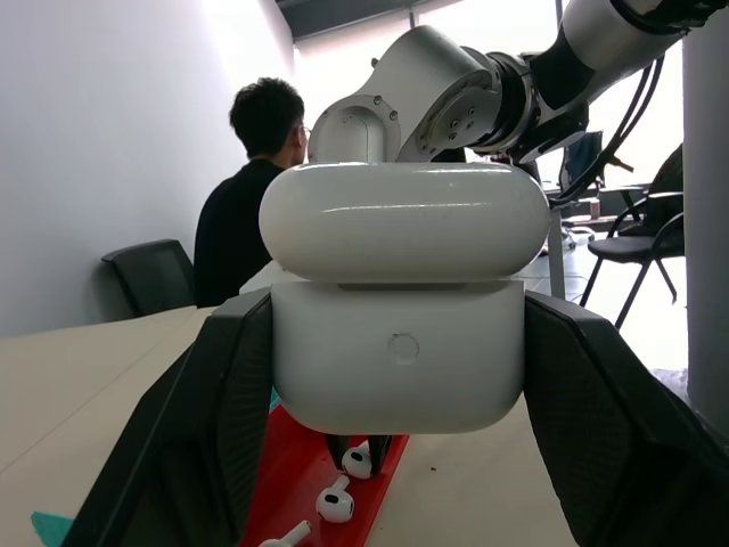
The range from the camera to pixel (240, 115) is 1052 mm.
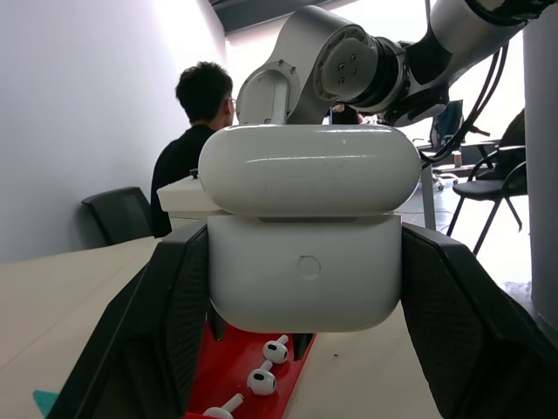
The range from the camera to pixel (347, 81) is 284 mm.
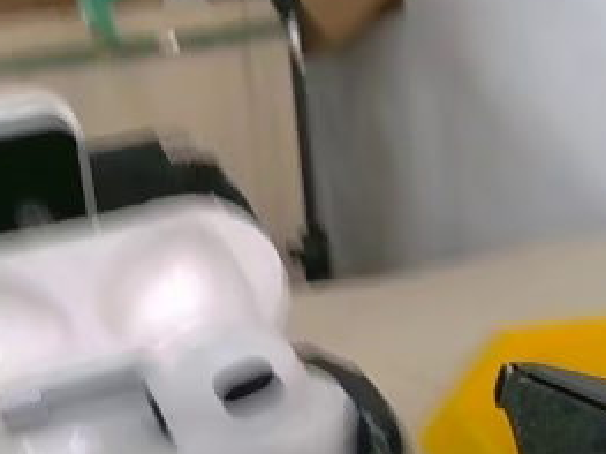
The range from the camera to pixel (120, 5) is 992 mm.
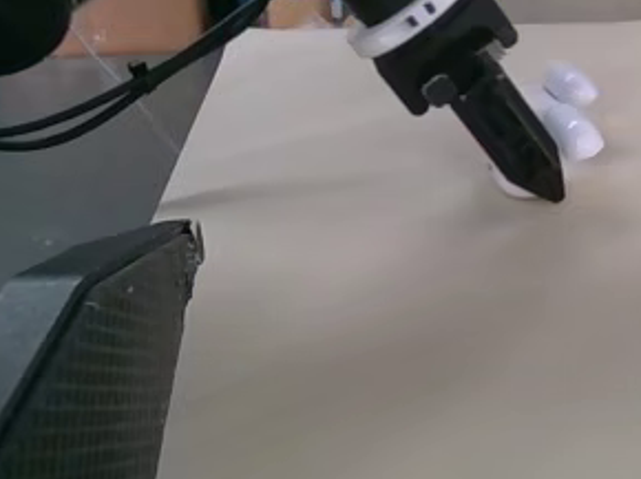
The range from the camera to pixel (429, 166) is 466 mm.
